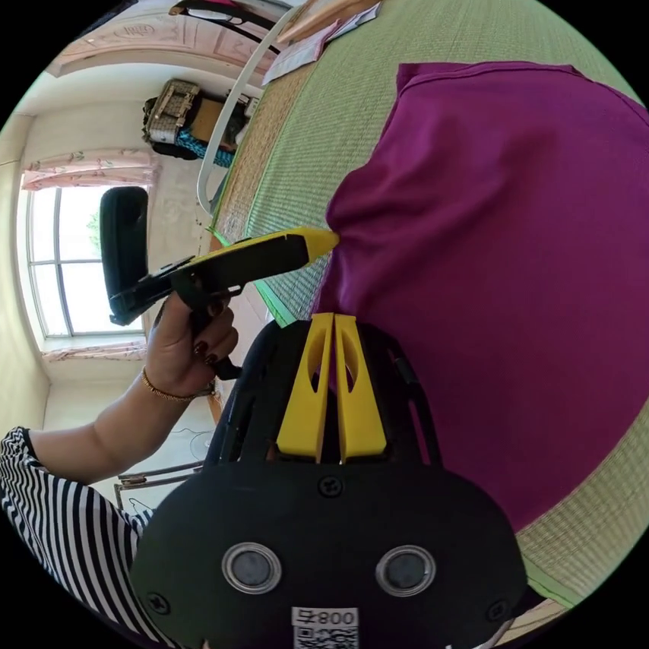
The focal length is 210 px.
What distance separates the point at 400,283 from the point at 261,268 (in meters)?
0.096

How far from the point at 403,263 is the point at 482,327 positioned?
2.51 inches

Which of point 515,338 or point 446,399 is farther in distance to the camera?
point 446,399

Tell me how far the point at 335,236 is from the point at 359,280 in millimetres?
38

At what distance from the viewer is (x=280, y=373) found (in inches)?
3.23

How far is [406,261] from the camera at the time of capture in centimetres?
12.7

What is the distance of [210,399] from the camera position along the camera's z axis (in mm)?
2849

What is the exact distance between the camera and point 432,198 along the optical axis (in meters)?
0.114

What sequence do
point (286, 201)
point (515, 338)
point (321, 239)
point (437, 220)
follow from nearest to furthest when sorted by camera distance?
point (515, 338) < point (437, 220) < point (321, 239) < point (286, 201)

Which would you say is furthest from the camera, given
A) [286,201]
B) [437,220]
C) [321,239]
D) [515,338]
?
[286,201]

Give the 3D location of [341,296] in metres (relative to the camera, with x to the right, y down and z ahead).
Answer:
(0.013, -0.022, 0.165)

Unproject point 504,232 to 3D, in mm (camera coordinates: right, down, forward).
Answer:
(106, -55, 91)

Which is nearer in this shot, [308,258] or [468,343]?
[468,343]

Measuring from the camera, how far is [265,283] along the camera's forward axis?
301 millimetres

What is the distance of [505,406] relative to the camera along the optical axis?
0.091m

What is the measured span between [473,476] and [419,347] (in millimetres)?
99

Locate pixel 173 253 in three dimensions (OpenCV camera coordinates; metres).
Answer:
(-1.876, -0.874, 2.169)

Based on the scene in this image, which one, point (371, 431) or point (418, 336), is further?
point (418, 336)

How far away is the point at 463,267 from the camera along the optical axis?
10.9cm

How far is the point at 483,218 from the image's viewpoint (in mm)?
97

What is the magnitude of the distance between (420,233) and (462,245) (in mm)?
27

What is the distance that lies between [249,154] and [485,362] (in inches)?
23.75

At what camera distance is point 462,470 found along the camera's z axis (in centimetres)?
10.4
